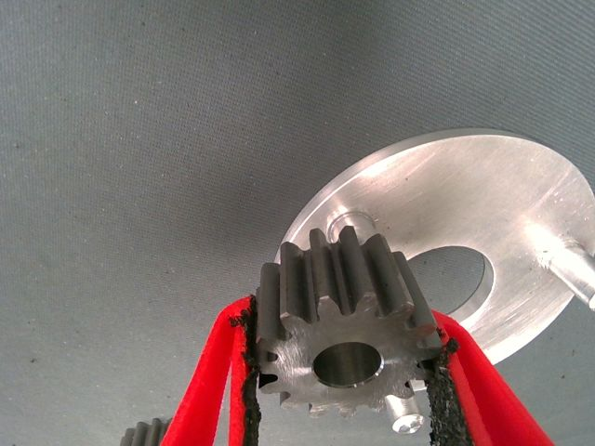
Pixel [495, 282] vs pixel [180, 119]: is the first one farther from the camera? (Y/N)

Y

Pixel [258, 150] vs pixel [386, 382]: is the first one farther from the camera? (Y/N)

Y

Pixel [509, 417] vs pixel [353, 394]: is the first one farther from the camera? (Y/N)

N

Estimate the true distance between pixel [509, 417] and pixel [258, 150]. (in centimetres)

9.1

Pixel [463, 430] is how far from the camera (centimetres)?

6.7

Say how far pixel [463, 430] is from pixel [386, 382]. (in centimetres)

2.0

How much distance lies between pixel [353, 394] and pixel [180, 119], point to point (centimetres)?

8.7

